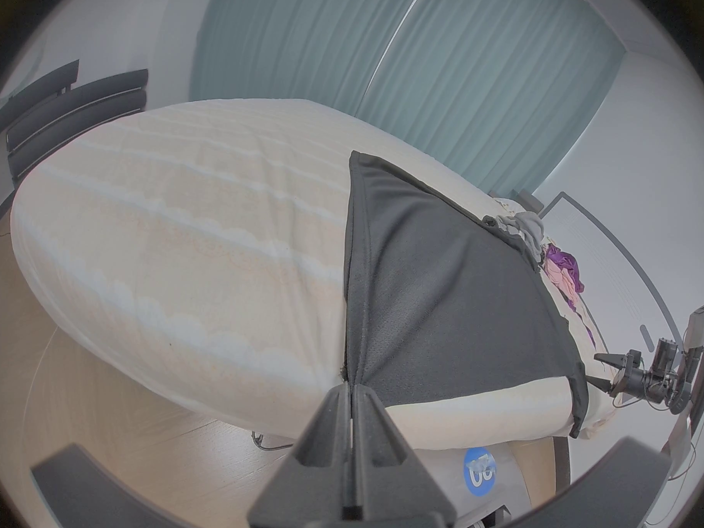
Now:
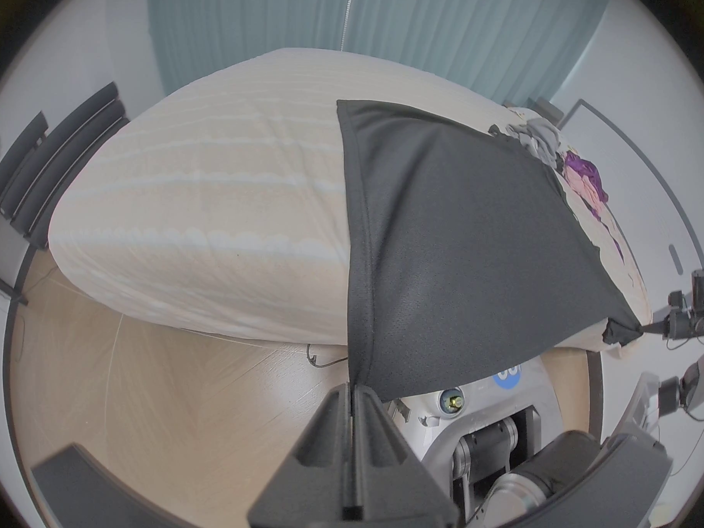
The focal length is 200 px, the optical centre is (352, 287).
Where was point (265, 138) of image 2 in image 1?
[254, 183]
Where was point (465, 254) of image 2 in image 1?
[471, 381]
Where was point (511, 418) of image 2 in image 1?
[482, 521]
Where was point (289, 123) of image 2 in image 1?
[288, 173]
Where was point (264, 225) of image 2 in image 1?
[215, 311]
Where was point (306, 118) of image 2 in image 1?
[309, 173]
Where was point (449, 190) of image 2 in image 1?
[457, 294]
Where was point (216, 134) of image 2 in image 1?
[202, 160]
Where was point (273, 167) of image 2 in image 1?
[252, 224]
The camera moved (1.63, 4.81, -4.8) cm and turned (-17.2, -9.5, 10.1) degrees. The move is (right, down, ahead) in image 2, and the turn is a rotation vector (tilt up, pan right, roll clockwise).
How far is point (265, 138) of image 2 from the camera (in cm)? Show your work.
Same point in image 1: (254, 183)
Lens distortion: too large to triangulate
Estimated depth ≈ 20.8 cm
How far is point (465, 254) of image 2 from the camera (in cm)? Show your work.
Same point in image 1: (471, 381)
Lens distortion: too large to triangulate
Estimated depth ≈ 18.4 cm
